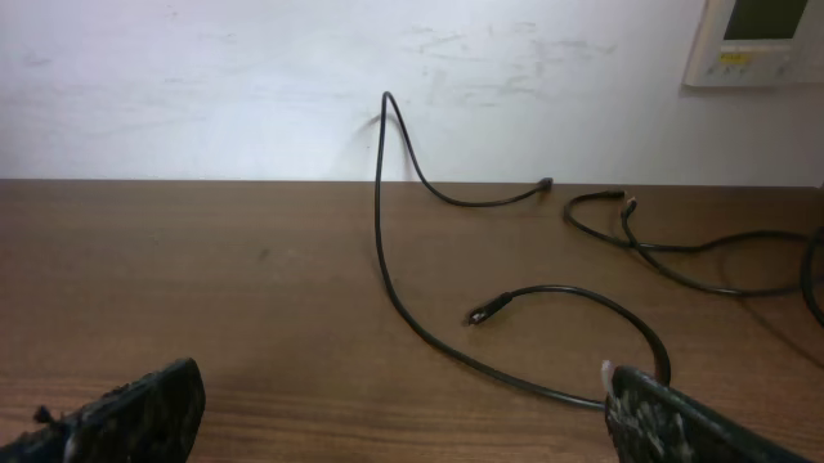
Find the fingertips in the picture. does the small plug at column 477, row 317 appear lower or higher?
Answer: higher
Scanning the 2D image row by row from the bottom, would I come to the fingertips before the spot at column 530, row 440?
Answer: no
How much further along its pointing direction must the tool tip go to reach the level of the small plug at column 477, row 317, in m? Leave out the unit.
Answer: 0.218
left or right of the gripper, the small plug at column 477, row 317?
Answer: right
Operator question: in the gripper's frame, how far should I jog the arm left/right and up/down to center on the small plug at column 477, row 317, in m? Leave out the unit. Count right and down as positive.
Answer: 0.056, 0.141
